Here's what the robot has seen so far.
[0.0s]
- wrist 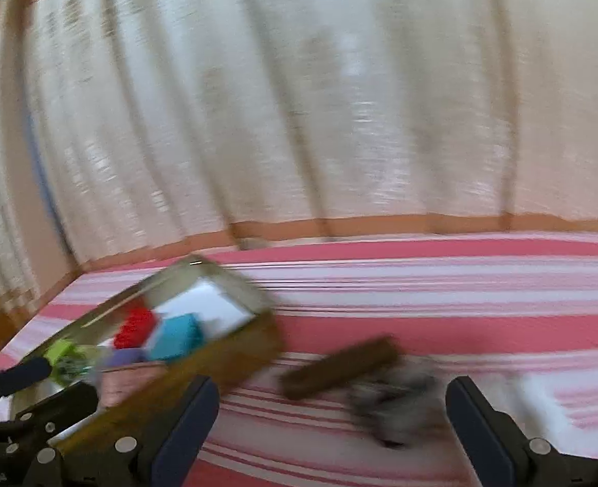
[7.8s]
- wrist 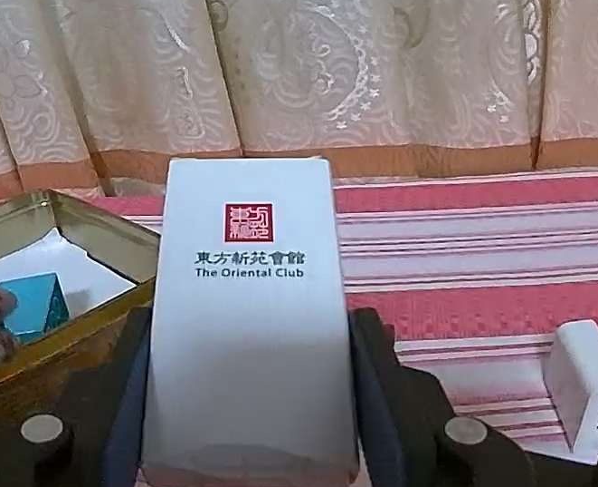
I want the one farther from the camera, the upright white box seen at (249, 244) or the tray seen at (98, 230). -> The tray.
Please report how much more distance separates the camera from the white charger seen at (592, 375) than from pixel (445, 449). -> 11.8 cm.
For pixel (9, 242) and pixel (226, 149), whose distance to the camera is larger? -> Pixel (226, 149).
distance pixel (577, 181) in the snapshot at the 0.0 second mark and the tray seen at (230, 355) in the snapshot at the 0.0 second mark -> 48.4 cm.
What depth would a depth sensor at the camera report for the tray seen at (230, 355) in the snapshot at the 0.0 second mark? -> 22.6 cm.
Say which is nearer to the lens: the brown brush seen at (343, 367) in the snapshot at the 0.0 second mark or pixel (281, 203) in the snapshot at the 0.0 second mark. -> The brown brush seen at (343, 367) in the snapshot at the 0.0 second mark.
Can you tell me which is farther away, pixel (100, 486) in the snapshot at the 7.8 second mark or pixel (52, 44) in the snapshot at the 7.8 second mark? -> Pixel (52, 44) in the snapshot at the 7.8 second mark.
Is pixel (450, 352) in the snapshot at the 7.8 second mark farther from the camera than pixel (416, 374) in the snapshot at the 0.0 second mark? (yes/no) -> Yes.
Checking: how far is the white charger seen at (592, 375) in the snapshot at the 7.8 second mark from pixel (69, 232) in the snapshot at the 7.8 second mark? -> 36.3 cm.
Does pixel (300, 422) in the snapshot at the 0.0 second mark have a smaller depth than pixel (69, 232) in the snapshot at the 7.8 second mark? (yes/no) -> Yes.
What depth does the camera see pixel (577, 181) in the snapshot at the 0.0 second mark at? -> 31.0 cm.
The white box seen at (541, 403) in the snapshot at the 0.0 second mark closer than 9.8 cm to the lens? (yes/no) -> No.
